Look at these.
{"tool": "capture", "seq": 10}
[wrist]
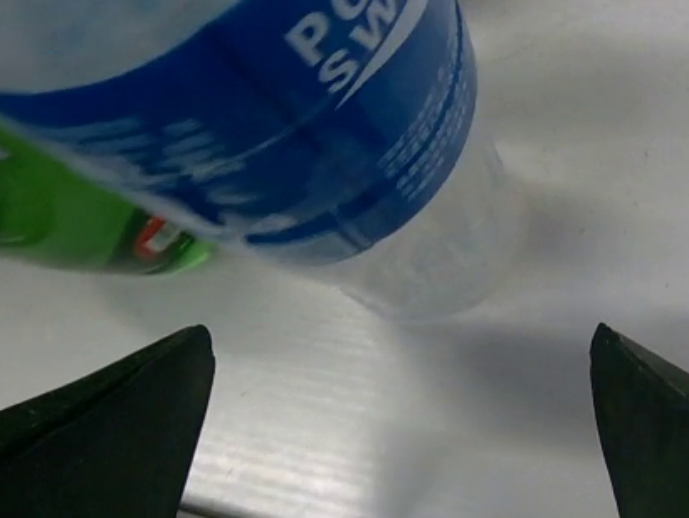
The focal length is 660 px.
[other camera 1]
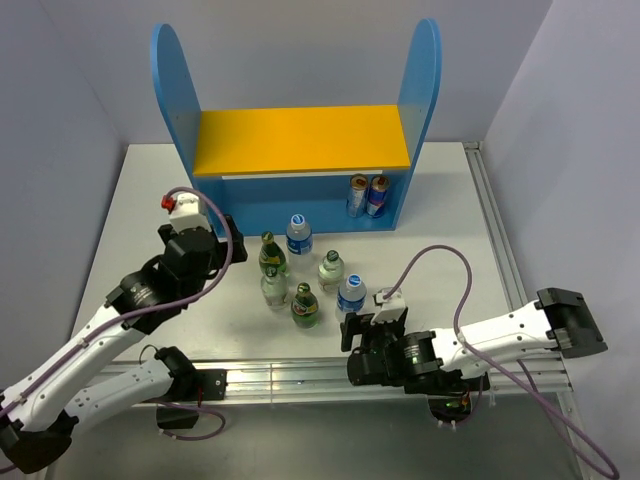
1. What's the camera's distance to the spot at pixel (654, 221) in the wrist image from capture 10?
approx. 19.7 centimeters
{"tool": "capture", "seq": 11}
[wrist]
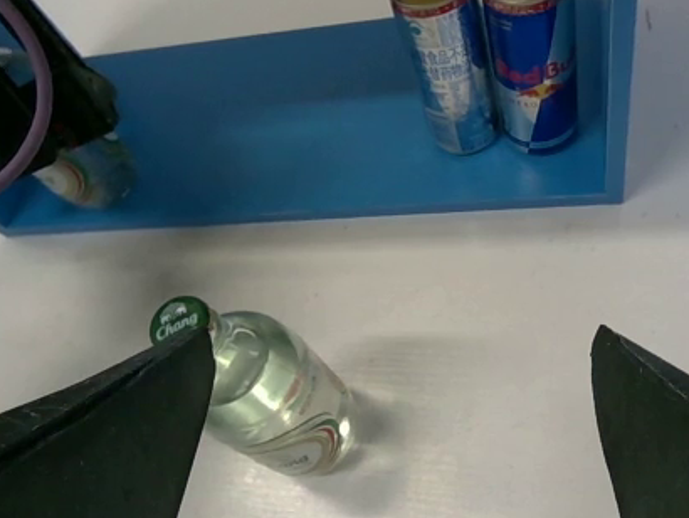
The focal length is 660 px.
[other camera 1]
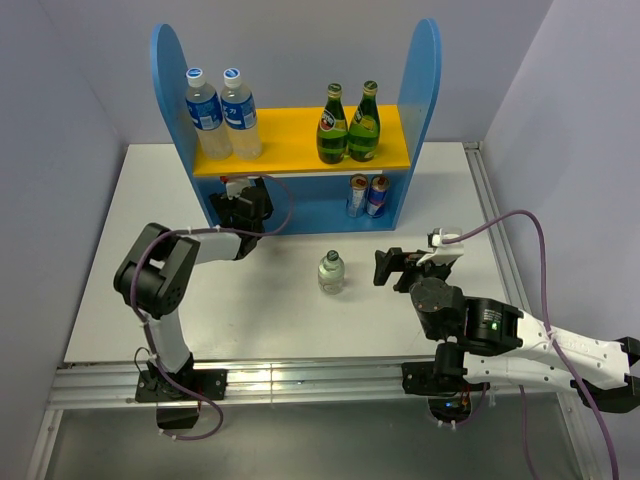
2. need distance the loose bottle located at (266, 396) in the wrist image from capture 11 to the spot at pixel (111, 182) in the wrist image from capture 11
approx. 30.2 centimeters
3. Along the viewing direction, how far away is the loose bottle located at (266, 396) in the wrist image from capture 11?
approx. 31.3 centimeters
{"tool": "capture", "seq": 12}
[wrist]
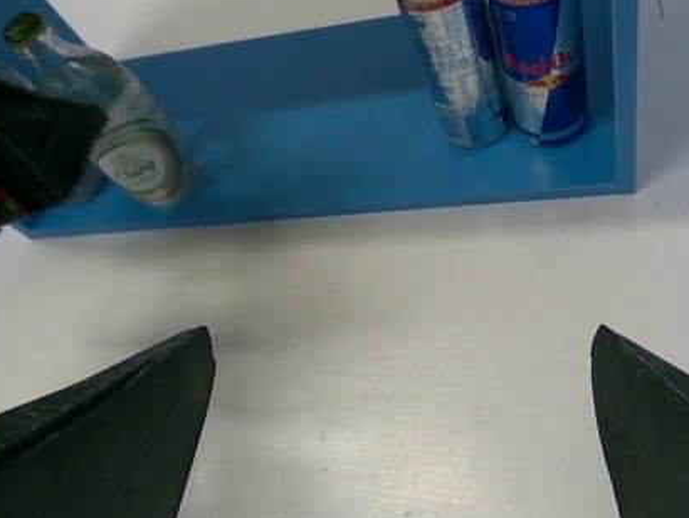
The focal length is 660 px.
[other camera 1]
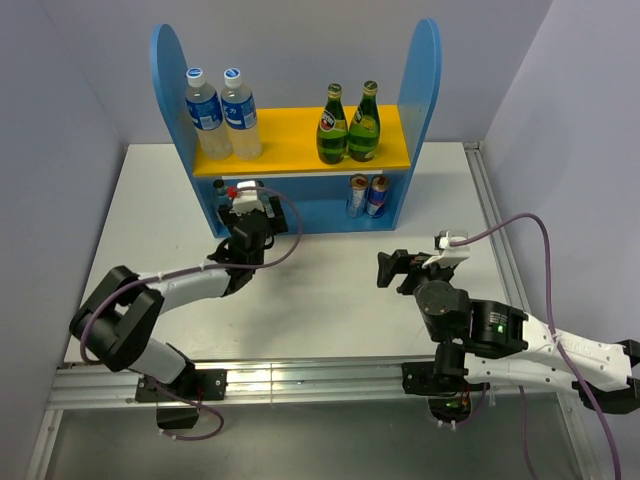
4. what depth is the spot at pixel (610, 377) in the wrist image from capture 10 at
approx. 12.7 centimeters
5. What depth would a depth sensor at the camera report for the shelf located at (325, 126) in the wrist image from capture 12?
approx. 54.2 centimeters
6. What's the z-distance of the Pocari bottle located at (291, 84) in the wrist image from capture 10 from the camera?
approx. 7.7 centimeters
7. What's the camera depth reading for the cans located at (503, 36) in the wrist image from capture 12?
approx. 38.3 centimeters
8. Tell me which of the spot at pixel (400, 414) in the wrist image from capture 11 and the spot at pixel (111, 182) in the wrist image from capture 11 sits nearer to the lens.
the spot at pixel (400, 414) in the wrist image from capture 11
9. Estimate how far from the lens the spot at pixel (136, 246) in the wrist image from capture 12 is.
approx. 56.4 centimeters
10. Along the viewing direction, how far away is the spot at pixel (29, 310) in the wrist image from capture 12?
approx. 57.2 centimeters
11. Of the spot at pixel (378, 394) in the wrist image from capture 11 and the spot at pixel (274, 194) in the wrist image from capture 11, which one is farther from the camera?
the spot at pixel (274, 194) in the wrist image from capture 11
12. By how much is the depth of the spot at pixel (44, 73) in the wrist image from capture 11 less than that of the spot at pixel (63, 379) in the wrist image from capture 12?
12.1 centimeters
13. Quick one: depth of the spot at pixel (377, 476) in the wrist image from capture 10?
approx. 21.1 centimeters
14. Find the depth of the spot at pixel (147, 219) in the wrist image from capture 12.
approx. 56.2 centimeters
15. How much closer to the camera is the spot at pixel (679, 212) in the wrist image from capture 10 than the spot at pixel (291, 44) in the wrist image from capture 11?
40.3 centimeters
